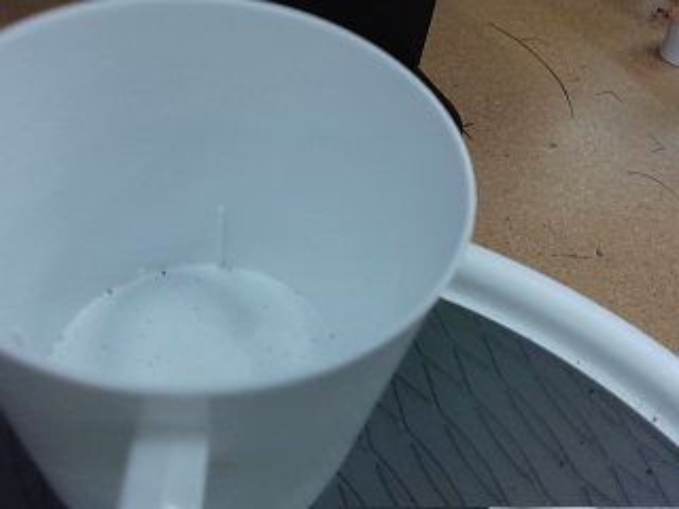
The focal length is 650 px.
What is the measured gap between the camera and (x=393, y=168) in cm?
11.2

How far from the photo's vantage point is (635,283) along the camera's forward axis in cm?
45.1

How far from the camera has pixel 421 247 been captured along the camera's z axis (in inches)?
4.30

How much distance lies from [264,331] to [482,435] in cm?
5.8

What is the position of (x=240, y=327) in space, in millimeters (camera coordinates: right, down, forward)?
(-25, 17, 148)

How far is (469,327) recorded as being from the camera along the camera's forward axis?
175mm

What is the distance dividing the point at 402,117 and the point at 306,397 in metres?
0.053

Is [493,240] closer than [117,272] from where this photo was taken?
No

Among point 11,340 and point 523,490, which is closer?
point 11,340

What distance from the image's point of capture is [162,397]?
2.54 inches

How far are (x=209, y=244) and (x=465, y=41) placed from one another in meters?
0.550

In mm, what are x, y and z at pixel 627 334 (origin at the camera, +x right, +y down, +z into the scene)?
(71, 21, 168)

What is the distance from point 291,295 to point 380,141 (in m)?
0.054

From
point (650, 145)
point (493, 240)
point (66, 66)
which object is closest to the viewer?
point (66, 66)

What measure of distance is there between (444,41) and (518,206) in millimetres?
228

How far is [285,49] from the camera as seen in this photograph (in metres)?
0.111

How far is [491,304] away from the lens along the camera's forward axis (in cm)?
17.7

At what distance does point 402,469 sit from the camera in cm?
14.6

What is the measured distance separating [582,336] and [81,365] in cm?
12.1

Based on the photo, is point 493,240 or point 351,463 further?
point 493,240

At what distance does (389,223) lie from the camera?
119mm

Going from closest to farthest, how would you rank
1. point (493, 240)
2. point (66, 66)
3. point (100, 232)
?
point (66, 66)
point (100, 232)
point (493, 240)

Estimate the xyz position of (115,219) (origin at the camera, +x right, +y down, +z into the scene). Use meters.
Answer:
(-0.048, -0.007, 0.134)
